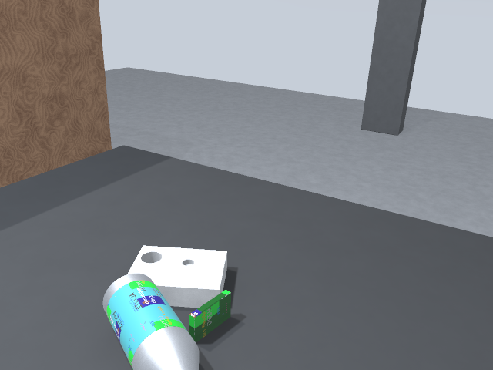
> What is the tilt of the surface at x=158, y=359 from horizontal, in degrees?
42°
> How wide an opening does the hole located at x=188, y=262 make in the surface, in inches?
0.6 inches
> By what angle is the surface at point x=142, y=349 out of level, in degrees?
47°
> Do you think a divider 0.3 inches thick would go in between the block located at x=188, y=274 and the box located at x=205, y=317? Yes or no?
Yes
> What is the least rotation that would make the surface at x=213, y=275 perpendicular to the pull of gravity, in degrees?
0°
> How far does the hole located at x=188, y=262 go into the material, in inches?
0.3 inches
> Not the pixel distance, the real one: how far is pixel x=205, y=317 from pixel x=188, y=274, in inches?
3.0 inches
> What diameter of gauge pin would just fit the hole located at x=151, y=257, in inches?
1.0 inches
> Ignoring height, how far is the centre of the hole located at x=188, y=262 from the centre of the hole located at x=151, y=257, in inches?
1.9 inches
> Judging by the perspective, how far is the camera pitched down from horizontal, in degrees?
23°
